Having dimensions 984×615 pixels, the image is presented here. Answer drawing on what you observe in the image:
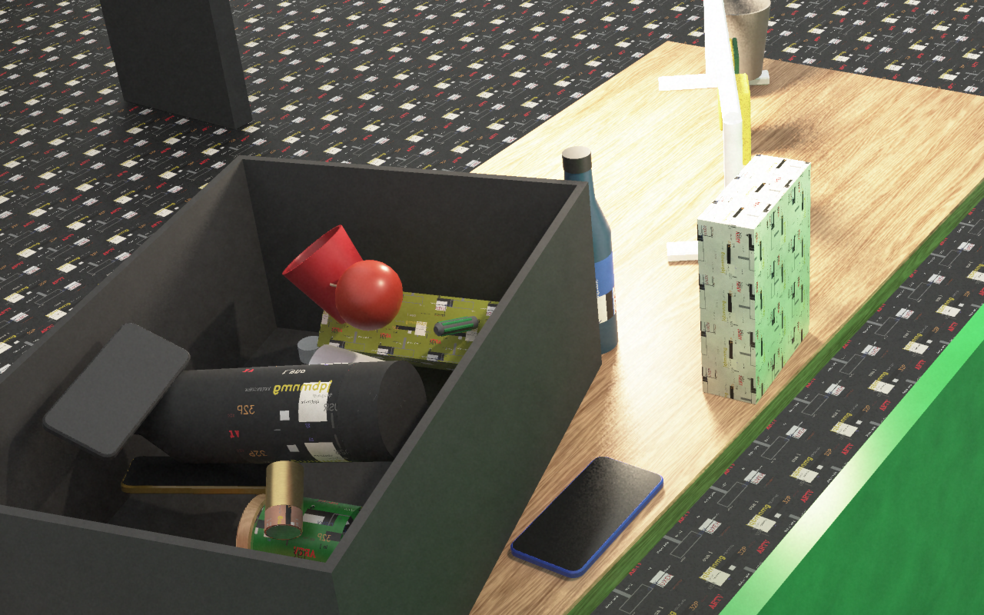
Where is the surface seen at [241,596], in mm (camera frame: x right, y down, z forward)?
(-182, 209, 1106)

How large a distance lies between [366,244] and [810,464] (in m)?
1.36

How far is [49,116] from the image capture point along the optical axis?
4.51m

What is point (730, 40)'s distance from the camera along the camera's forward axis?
200.5cm

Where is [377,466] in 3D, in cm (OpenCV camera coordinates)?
(-11.5, 15.8, 152.1)

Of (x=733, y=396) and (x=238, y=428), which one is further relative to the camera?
(x=733, y=396)

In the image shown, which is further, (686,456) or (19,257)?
(19,257)

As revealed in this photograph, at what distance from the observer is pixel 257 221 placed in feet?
5.56

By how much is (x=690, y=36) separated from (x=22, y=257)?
2.04 metres

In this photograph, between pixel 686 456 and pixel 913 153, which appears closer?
pixel 686 456

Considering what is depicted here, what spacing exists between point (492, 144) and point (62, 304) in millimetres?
1198

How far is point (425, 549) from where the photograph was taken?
1.22 meters

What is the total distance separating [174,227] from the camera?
60.78 inches

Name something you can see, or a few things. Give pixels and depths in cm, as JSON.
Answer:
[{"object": "phone", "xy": [192, 477], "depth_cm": 140.6}]

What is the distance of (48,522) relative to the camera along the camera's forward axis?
3.743ft

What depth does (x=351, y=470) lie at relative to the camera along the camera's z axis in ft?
4.98

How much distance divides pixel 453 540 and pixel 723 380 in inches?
15.99

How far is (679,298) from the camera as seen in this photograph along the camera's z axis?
5.709ft
